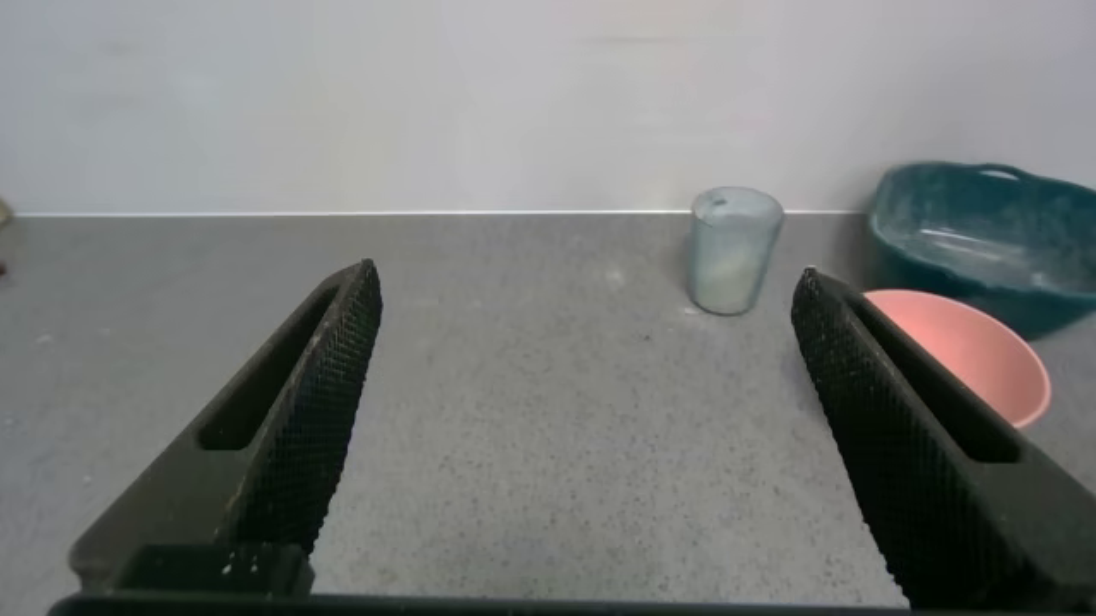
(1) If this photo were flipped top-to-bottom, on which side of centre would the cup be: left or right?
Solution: right
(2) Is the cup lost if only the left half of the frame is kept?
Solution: yes
